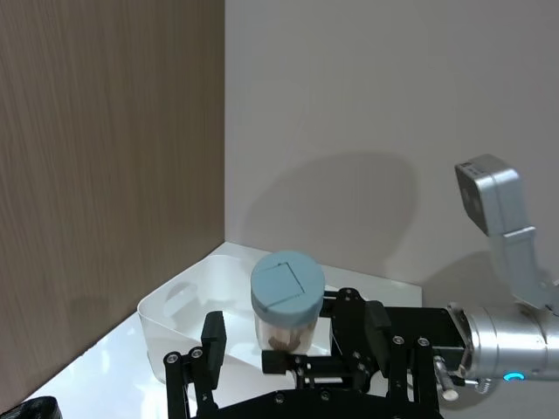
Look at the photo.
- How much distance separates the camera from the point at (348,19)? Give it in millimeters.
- roughly 647 mm
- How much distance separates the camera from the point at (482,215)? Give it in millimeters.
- roughly 212 mm
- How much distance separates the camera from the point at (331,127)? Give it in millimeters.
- roughly 725 mm
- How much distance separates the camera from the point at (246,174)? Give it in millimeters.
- roughly 831 mm
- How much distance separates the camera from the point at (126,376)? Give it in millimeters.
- roughly 498 mm
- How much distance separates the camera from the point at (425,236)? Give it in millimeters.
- roughly 729 mm
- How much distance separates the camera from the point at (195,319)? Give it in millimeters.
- roughly 585 mm
